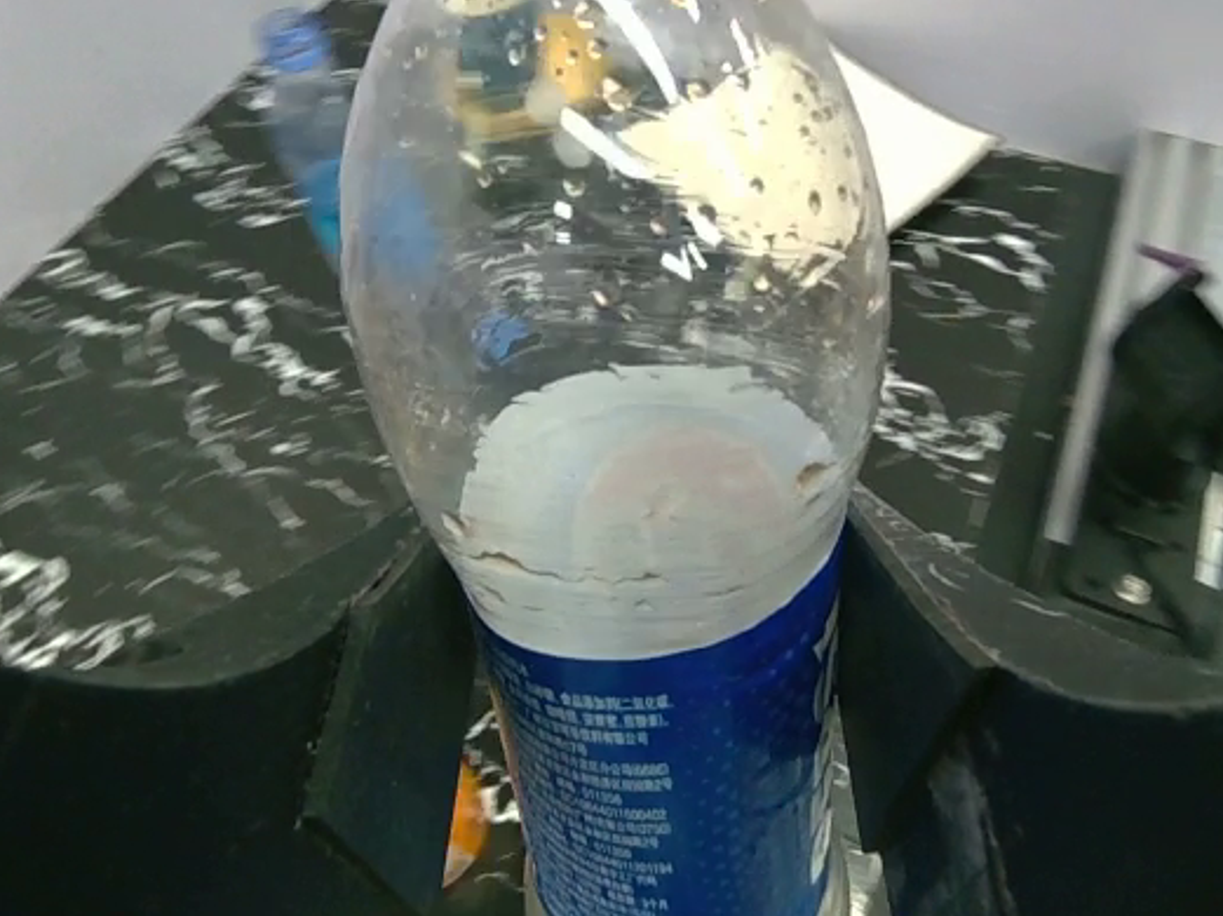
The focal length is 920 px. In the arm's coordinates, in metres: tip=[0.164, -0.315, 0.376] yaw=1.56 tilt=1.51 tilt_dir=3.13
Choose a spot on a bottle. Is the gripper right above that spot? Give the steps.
Bottle: pixel (604, 95)
Going straight down, the gripper lands at: (660, 493)
Offset right in the image ≈ -0.001 m
Offset up in the image ≈ -0.001 m
Image right, in the arm's axes = (cos(yaw), sin(yaw)) = (cos(1.56), sin(1.56)) = (0.011, 1.000)
Image up, in the arm's axes = (-sin(yaw), cos(yaw)) = (-1.000, 0.011)
Move = offset right × image right + offset up × image up = -0.001 × (0.011, 1.000) + (-0.001) × (-1.000, 0.011) = (0.001, -0.001) m
New position = tip + move = (0.164, -0.315) + (0.001, -0.001) = (0.165, -0.316) m
Length of the move = √(0.001² + (-0.001)²) = 0.001 m
Lined up (within 0.02 m)? 0.001 < 0.02, so yes
